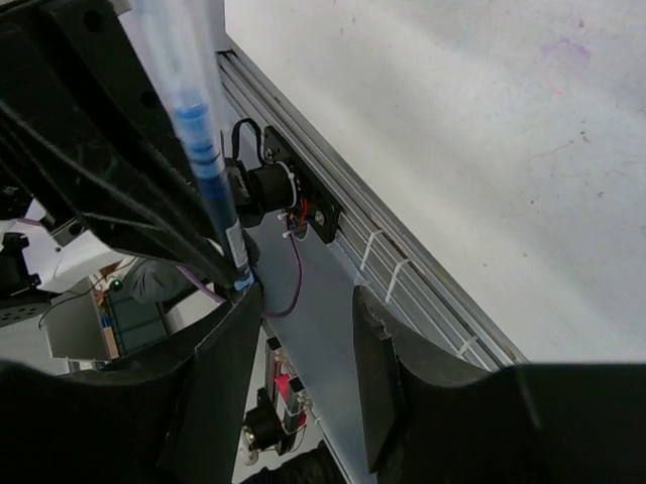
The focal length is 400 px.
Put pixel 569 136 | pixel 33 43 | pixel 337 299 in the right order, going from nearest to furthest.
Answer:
pixel 33 43 → pixel 569 136 → pixel 337 299

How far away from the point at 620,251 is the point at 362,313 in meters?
0.186

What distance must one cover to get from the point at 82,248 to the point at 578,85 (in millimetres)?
477

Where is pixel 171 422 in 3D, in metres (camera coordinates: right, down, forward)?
(-0.024, 0.028, 0.062)

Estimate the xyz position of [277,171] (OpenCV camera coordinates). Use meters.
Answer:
(-0.060, -0.100, 0.518)

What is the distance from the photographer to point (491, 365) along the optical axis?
1.117 feet

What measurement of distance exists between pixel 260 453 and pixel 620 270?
110.2 cm

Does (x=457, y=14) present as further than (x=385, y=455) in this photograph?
Yes

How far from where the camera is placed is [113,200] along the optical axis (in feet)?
0.593

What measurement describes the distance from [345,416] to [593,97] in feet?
2.027

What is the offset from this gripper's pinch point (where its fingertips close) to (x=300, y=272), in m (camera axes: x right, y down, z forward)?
(-0.029, 0.022, 0.467)

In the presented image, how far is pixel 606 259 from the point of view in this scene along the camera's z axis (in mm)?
225

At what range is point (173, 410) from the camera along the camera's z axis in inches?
2.46

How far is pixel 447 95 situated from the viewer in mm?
288

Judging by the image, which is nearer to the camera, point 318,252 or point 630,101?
point 630,101

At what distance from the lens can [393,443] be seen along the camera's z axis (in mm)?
67

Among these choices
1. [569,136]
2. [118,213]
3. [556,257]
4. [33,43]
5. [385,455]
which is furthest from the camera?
[556,257]

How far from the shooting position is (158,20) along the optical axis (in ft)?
0.274

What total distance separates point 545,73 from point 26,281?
0.516 meters

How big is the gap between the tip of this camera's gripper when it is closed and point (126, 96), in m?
0.107

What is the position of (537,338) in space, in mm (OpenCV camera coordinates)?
(155, 65, 283)

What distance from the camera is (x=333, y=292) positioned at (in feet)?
1.878

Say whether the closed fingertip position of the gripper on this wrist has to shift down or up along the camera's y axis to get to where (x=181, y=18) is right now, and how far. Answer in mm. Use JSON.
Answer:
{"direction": "up", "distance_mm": 66}

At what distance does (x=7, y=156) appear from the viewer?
6.53 inches

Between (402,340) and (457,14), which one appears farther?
(457,14)

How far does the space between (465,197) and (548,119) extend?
85 mm

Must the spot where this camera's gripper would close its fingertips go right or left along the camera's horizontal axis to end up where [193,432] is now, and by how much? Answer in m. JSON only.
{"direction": "left", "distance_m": 0.017}
